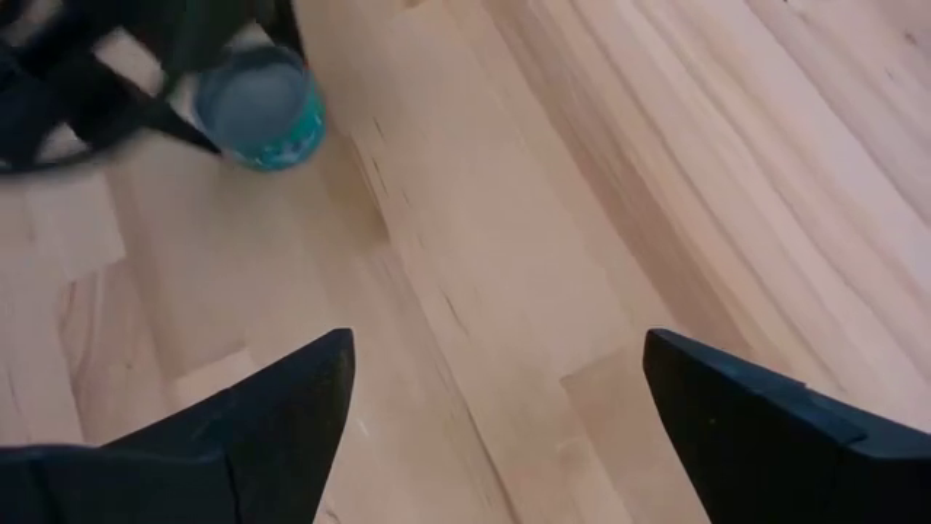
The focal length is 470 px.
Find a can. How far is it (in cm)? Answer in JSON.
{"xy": [259, 117], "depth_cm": 24.7}
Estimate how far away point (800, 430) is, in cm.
6.4
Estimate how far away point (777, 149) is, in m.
0.259
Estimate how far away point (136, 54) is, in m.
0.300
